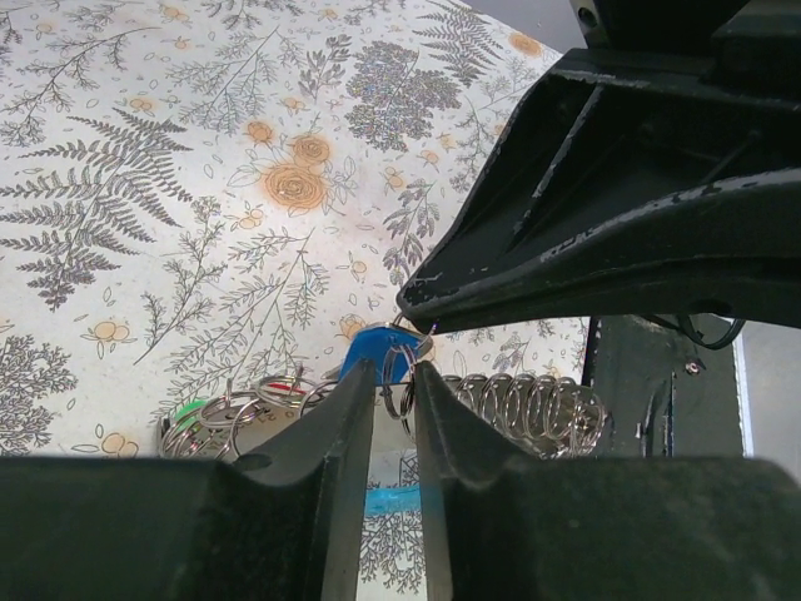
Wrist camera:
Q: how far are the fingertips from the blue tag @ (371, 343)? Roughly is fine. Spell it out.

One centimetre.

